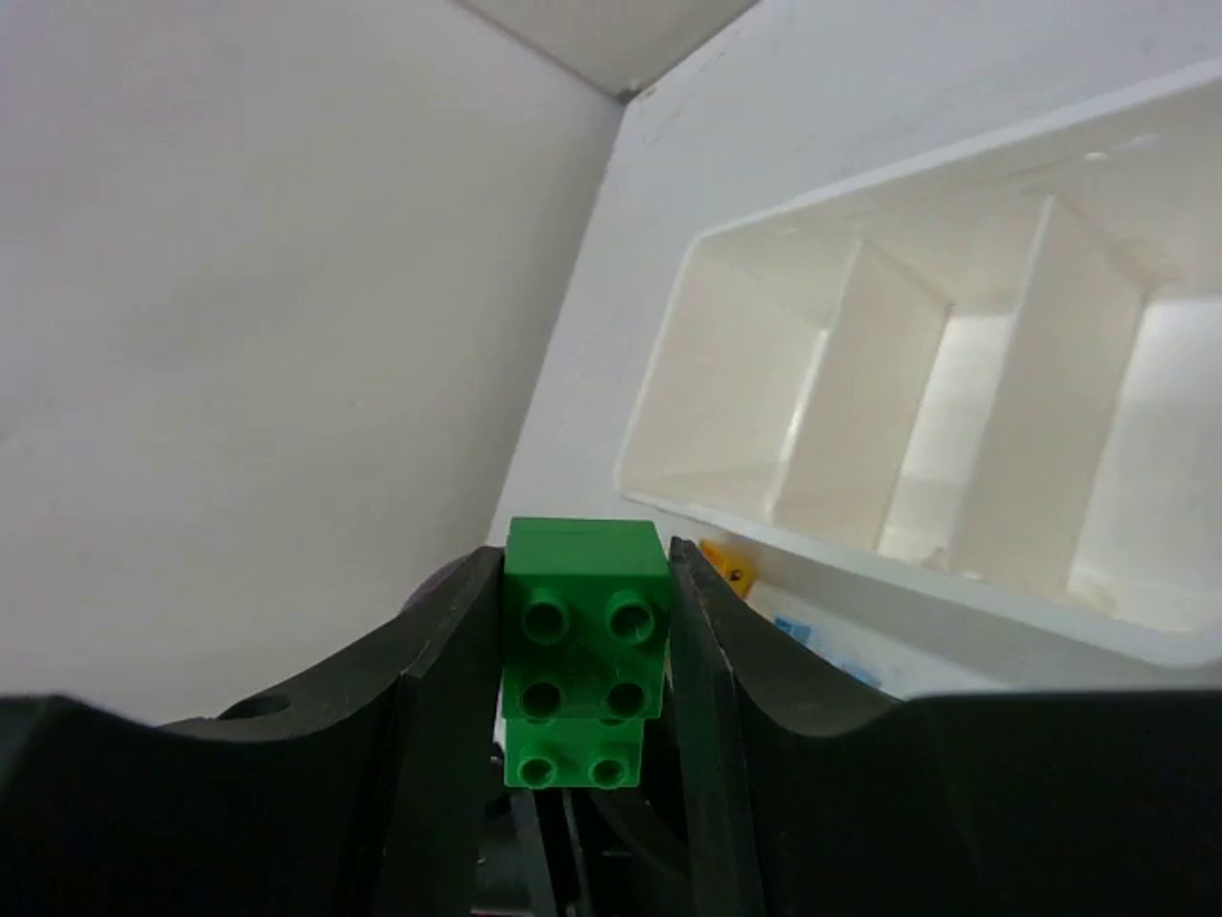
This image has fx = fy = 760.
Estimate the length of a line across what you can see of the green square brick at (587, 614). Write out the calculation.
Real size ≈ 3.9 cm
Edges: (587, 520), (587, 717)
Apparent size = 717 − 520 = 197 px
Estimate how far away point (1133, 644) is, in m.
0.155
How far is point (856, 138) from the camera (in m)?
0.451
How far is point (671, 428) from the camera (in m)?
0.393
